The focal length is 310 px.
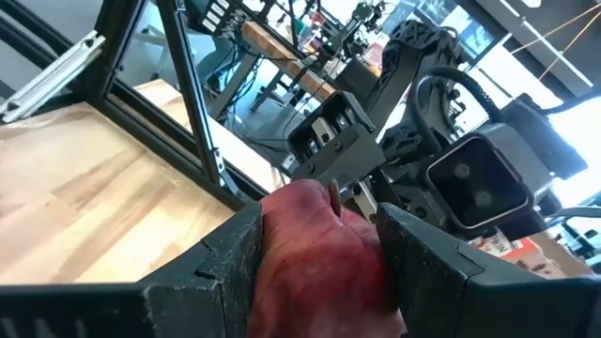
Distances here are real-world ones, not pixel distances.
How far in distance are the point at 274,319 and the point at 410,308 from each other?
4.0 centimetres

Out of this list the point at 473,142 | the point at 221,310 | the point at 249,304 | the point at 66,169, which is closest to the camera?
the point at 221,310

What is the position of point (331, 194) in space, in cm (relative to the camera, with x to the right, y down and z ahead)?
(1.2, 1.0, 11.3)

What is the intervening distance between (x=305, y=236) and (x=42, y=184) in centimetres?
36.9

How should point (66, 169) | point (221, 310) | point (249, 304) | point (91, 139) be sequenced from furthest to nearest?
point (91, 139) > point (66, 169) > point (249, 304) > point (221, 310)

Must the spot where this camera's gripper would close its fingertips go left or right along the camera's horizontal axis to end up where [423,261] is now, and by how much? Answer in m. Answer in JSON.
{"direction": "right", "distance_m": 0.023}

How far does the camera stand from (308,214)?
0.320ft

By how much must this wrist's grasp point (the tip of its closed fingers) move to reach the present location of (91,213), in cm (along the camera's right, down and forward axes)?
(-24.2, 3.3, 23.3)

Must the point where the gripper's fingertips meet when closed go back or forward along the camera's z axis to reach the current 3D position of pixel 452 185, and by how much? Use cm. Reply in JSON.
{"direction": "forward", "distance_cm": 5.0}

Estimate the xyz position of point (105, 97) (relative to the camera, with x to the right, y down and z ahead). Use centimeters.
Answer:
(-28.6, -10.5, 45.3)

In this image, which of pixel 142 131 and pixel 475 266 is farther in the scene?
pixel 142 131

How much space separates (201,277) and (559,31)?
13.964 feet

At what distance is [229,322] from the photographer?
0.07 meters

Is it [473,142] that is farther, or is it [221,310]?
[473,142]

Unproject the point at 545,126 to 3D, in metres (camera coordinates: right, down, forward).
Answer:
(0.147, -0.025, 0.181)

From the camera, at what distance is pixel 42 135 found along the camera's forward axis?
370 mm

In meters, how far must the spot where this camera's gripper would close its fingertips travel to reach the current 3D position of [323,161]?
0.07

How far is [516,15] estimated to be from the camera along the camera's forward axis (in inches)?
123.73

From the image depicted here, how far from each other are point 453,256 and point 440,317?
0.65 inches

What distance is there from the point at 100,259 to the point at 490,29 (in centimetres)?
405.2

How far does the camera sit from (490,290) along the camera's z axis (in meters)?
0.06

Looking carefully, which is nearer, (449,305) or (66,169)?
(449,305)

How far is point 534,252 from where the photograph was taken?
320 millimetres

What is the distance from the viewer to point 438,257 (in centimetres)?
7.4

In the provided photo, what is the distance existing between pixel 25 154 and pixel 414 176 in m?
0.41

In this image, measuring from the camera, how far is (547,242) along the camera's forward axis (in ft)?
1.08

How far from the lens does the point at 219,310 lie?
6.2cm
